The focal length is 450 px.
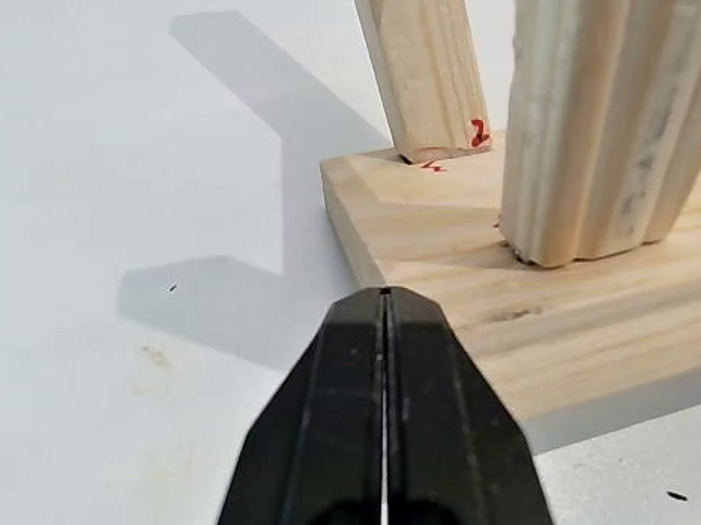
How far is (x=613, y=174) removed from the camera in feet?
0.374

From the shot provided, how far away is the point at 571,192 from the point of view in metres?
0.112

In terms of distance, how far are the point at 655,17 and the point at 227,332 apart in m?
0.171

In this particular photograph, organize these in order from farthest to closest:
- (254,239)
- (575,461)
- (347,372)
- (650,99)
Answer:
(254,239) > (575,461) > (650,99) > (347,372)

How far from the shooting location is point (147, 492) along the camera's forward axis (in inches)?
6.18

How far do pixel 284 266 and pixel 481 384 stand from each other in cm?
15.3

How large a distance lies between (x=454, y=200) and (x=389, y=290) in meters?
0.084

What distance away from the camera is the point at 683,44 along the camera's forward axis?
0.103 metres

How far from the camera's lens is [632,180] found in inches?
4.57

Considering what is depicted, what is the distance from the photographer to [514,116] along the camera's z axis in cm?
11.3

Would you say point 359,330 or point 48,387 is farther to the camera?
point 48,387

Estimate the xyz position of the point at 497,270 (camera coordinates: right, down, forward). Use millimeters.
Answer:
(42, 2, 126)

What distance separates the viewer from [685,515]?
13.5 cm

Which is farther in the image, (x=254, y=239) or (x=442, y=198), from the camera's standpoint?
(x=254, y=239)

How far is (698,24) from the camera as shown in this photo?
10.1 cm

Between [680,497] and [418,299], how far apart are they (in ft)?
0.430

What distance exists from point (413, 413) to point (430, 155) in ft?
0.477

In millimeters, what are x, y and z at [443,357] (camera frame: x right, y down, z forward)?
(14, 14, 67)

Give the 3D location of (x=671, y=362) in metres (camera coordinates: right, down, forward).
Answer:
(0.087, 0.027, 0.116)

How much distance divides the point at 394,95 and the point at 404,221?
0.055m

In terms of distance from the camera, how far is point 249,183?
0.233 metres

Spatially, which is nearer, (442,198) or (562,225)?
(562,225)

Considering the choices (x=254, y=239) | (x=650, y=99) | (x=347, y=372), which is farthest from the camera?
(x=254, y=239)
